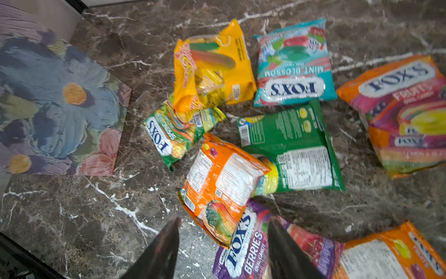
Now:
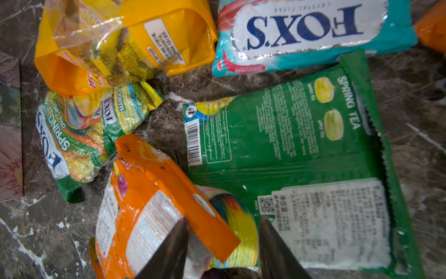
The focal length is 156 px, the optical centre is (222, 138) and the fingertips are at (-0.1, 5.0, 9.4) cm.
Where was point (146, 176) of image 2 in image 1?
[228, 147]
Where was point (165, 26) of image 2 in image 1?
[240, 86]
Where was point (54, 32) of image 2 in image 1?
[195, 87]
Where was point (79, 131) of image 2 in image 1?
[182, 130]
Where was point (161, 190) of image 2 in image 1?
[235, 153]
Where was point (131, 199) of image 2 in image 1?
[220, 157]
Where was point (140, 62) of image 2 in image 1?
[222, 98]
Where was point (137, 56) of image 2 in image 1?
[223, 96]
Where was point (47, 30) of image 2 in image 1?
[192, 86]
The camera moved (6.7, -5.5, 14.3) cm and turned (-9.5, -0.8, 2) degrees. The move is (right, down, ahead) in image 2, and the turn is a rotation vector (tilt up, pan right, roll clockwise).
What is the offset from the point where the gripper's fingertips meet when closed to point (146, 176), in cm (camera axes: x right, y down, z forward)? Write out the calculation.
Same point in image 1: (228, 147)
Lens distortion: small
With the camera's turn undone = (228, 147) rotated by (9.5, 0.8, -2) degrees = (230, 121)
Disparity in x = 230 - 146 = 84 px
Pixels from centre = 230 - 222 = 8 px
Depth = (focal length * move right - pixels from centre * move ahead) / disparity = (156 * 6.7 - 8 * 14.3) / 84 = (1045.2 - 114.4) / 84 = 930.8 / 84 = 11.1 cm
Right of the camera = (x - centre x) * depth / focal length = (146 - 222) * 11.1 / 156 = -5.4 cm
Down from the camera = (y - centre y) * depth / focal length = (176 - 138) * 11.1 / 156 = 2.7 cm
Offset = (right, down, depth) - fingertips = (-5.4, 2.7, 11.1) - (-0.1, 5.0, 9.4) = (-5.3, -2.3, 1.7) cm
Is that point where the fingertips would close? no
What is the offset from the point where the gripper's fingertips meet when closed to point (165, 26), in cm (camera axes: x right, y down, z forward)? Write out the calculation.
Same point in image 1: (240, 86)
Lens distortion: small
With the camera's turn undone = (240, 86) rotated by (9.5, 0.8, -2) degrees = (241, 54)
Disparity in x = 241 - 165 = 76 px
Pixels from centre = 241 - 222 = 19 px
Depth = (focal length * move right - pixels from centre * move ahead) / disparity = (156 * 6.7 - 19 * 14.3) / 76 = (1045.2 - 271.7) / 76 = 773.5 / 76 = 10.2 cm
Right of the camera: about -3.8 cm
Down from the camera: about -6.8 cm
Offset = (right, down, depth) - fingertips = (-3.8, -6.8, 10.2) - (-0.1, 5.0, 9.4) = (-3.7, -11.8, 0.8) cm
Is that point where the fingertips would close? no
